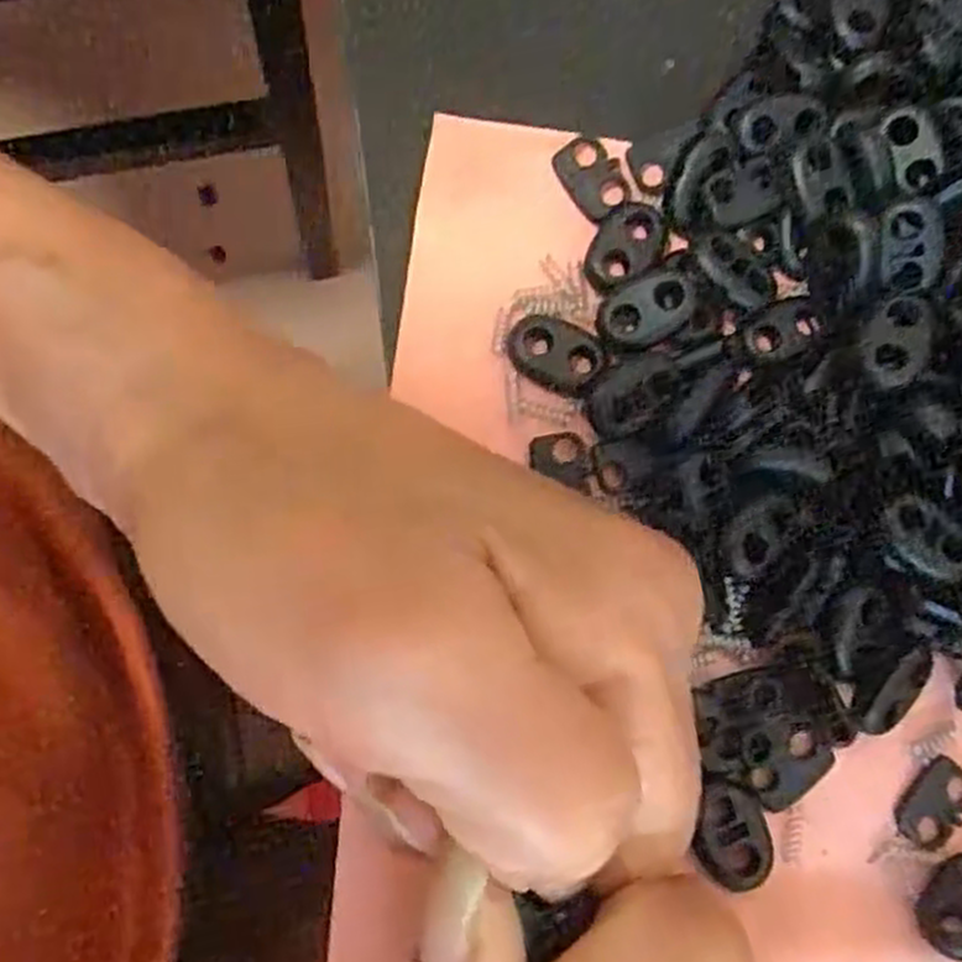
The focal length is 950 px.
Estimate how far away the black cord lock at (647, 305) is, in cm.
20.1
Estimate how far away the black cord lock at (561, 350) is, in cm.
20.2
